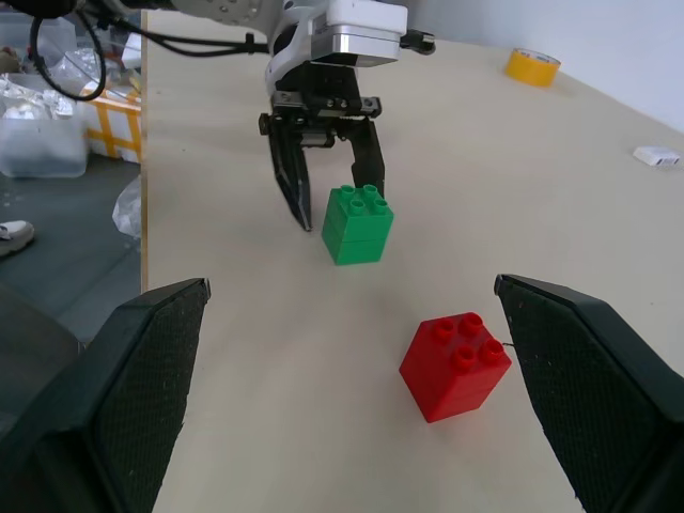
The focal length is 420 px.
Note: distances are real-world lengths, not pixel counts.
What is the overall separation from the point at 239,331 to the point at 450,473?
0.115 meters

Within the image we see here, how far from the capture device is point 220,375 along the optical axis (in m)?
0.190

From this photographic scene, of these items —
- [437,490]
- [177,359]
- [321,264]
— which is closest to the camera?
[177,359]

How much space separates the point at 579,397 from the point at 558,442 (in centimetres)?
1.3

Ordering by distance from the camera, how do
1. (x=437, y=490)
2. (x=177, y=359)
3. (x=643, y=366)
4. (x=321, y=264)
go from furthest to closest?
(x=321, y=264) > (x=437, y=490) > (x=177, y=359) > (x=643, y=366)

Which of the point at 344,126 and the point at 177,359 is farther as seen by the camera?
the point at 344,126

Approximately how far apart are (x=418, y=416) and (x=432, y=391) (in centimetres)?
1.6

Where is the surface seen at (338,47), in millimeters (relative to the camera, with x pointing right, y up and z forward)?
(1, 98, 199)

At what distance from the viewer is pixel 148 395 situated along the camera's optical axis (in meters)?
0.068

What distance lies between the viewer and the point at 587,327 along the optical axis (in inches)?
2.78

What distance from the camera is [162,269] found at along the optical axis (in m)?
0.232

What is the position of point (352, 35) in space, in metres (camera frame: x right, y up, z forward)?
(0.008, 0.103, 0.198)

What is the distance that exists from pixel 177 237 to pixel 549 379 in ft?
0.736

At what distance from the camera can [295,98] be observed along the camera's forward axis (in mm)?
265

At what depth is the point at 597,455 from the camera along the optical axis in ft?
0.219

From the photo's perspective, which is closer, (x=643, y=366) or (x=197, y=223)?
(x=643, y=366)

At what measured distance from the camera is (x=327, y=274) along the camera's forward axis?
0.834ft

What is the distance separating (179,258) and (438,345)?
152 mm

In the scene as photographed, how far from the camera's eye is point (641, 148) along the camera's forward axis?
0.530m

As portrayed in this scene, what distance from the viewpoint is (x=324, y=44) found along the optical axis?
208 millimetres

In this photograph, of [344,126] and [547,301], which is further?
[344,126]

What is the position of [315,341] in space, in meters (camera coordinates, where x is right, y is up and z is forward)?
(-0.010, -0.044, 0.214)

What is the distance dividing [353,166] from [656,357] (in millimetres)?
252
